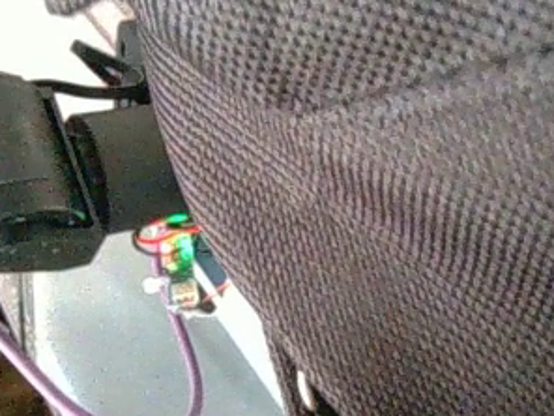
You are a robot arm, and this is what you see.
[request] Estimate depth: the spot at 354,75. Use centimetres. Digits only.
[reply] 6.2
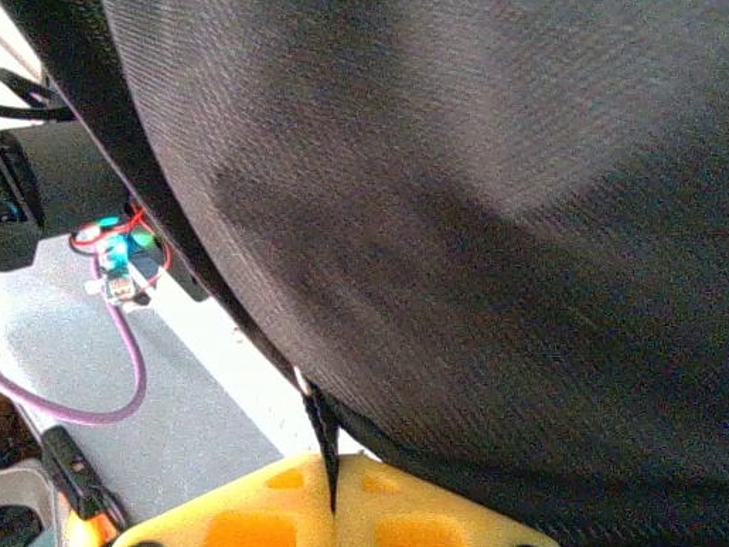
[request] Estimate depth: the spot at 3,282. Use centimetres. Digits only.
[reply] 62.1
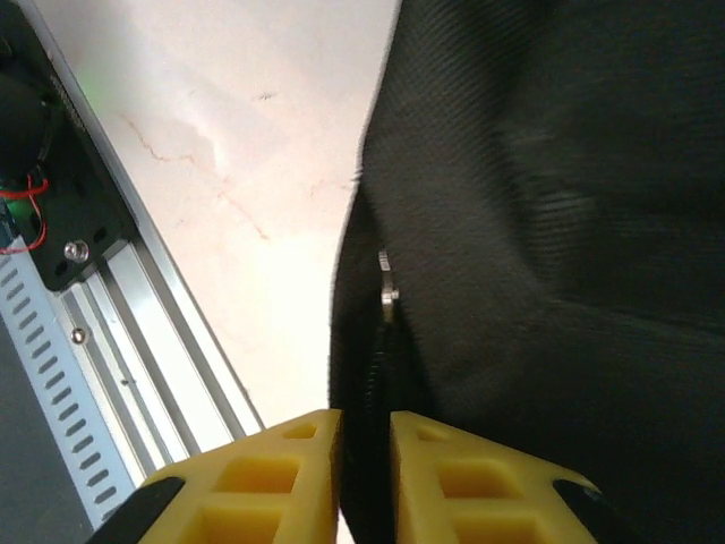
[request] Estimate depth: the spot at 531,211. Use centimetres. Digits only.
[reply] 6.9
